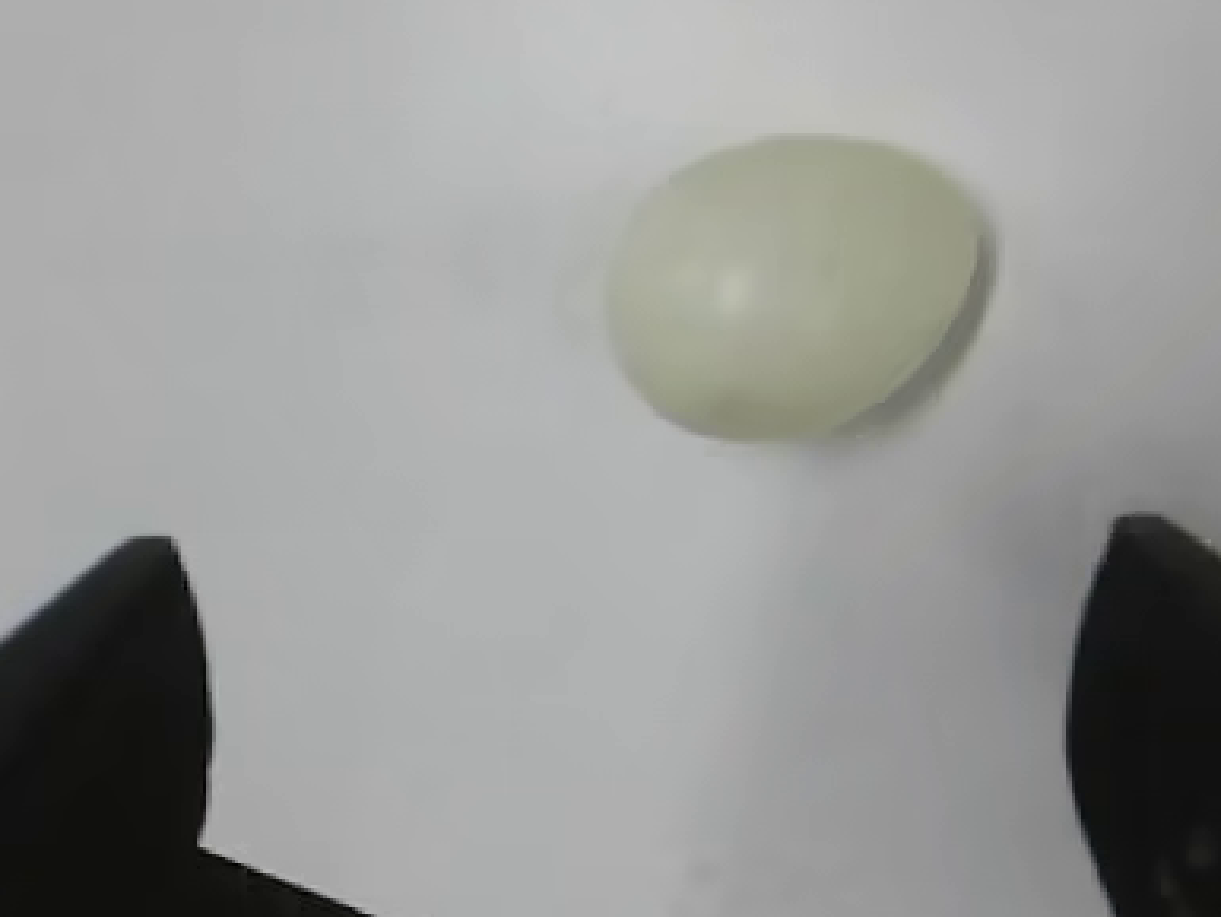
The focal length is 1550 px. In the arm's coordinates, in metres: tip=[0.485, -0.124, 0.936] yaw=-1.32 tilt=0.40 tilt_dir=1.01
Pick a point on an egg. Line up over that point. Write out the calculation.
Egg: pixel (788, 287)
Going straight down, the gripper lands at: (849, 397)
Offset right in the picture ≈ -0.009 m
Offset up in the picture ≈ 0.016 m
Picture right, in the arm's axes = (cos(yaw), sin(yaw)) = (cos(-1.32), sin(-1.32)) = (0.248, -0.969)
Picture up, in the arm's axes = (-sin(yaw), cos(yaw)) = (0.969, 0.248)
Move = offset right × picture right + offset up × picture up = -0.009 × (0.248, -0.969) + 0.016 × (0.969, 0.248) = (0.013, 0.013) m
Target = tip + move = (0.485, -0.124) + (0.013, 0.013) = (0.498, -0.111) m
Distance to move = √(0.013² + 0.013²) = 0.018 m
Lined up to begin with (within 0.02 m)? 0.018 < 0.02, so yes
